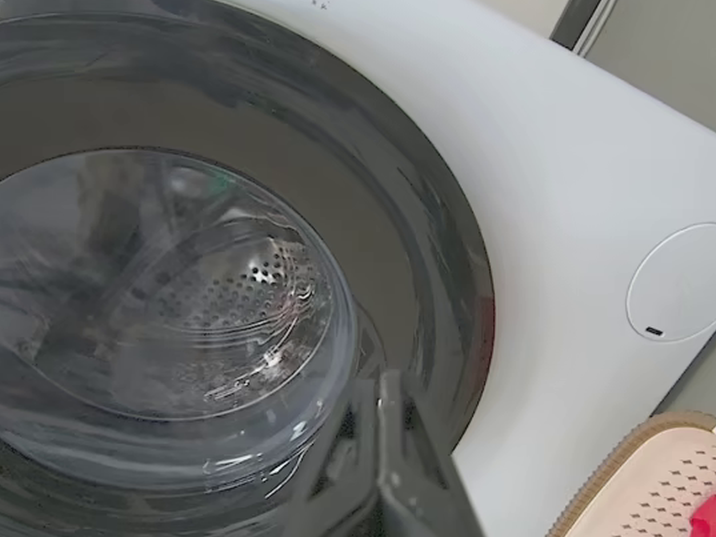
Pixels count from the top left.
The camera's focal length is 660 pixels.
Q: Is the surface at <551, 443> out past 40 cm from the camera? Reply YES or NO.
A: YES.
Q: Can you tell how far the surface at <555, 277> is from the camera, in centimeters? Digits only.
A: 55.7
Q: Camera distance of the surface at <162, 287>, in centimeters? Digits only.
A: 54.5
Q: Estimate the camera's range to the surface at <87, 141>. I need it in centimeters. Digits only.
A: 43.7
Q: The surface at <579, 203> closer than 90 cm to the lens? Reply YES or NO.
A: YES.
